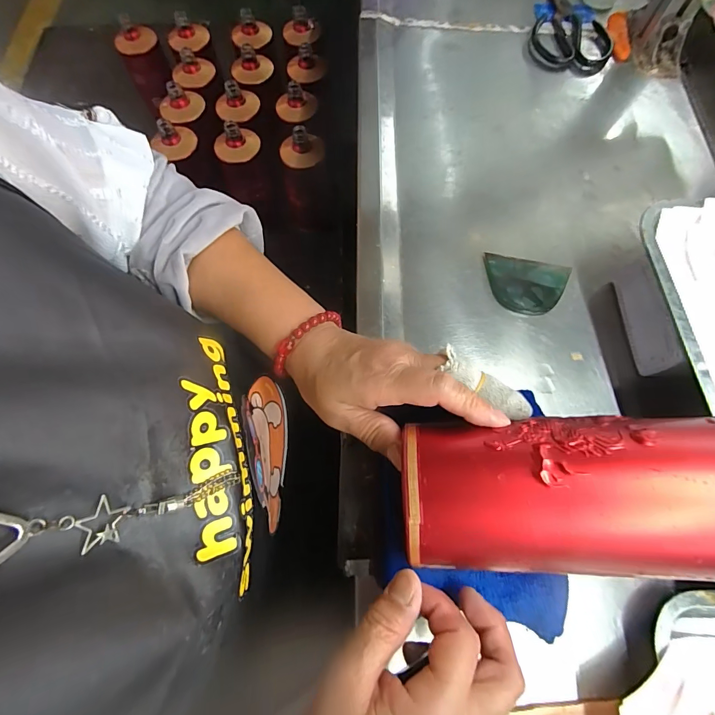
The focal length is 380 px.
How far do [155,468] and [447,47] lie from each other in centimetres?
64.7

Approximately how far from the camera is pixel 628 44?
0.509 meters

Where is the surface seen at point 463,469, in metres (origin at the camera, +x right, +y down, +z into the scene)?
(0.059, 0.062, 0.214)

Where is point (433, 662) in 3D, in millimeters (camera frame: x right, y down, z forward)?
(36, 145, 182)

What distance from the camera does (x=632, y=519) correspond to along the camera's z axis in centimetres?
19.7

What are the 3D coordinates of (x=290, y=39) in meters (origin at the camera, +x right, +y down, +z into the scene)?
(-0.135, -0.638, 0.769)

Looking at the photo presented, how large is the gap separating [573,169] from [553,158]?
37 mm

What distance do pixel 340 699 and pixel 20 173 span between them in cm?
29.4

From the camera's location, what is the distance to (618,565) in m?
0.198

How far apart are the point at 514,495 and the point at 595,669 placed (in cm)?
19.0

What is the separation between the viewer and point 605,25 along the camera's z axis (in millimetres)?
515

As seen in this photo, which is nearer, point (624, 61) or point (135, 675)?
point (135, 675)

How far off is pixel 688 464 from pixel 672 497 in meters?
0.020

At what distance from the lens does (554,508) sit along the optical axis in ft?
0.666

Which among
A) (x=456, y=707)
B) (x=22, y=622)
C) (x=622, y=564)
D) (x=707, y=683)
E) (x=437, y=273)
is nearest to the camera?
(x=22, y=622)

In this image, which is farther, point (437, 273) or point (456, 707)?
point (437, 273)

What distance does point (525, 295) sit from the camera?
1.209 ft

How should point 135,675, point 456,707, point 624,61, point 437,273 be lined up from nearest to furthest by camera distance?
point 135,675 → point 456,707 → point 624,61 → point 437,273

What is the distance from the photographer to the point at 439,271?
78.2cm

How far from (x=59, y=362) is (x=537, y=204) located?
723 millimetres

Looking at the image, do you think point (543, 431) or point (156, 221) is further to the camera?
point (156, 221)

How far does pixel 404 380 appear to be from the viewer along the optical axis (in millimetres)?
225

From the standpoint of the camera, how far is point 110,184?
24.7 cm
